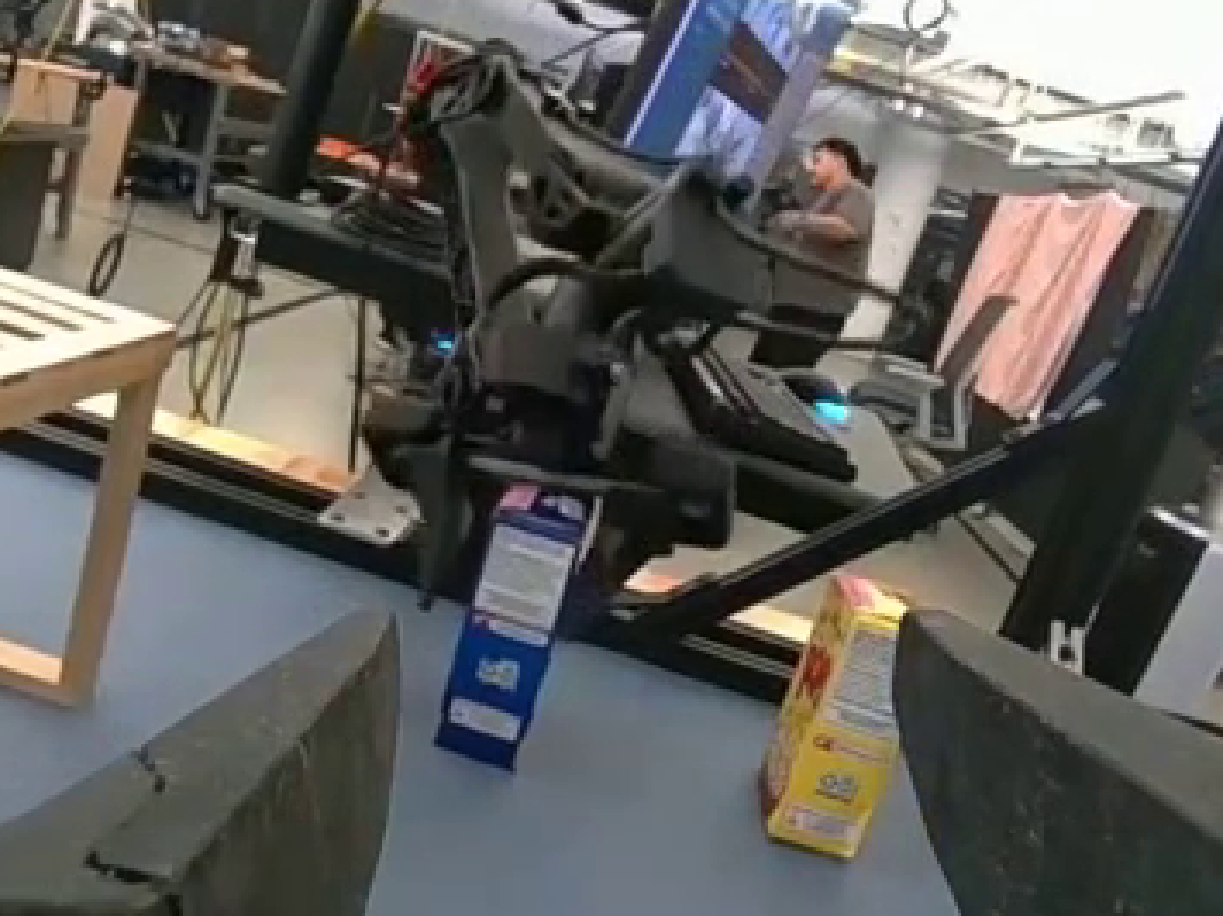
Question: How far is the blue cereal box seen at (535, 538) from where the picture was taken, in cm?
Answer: 51.4 cm

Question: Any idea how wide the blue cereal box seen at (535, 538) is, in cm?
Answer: 4.0 cm

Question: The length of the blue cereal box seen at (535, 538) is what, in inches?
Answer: 5.2 in

